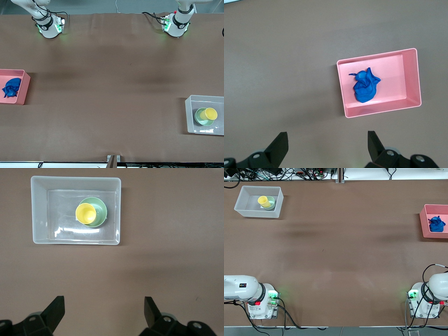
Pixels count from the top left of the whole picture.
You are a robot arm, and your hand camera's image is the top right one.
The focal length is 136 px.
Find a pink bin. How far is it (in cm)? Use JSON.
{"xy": [378, 111], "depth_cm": 57.8}
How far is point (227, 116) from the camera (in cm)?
66.2
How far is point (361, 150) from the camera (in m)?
0.69
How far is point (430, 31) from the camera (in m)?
0.61
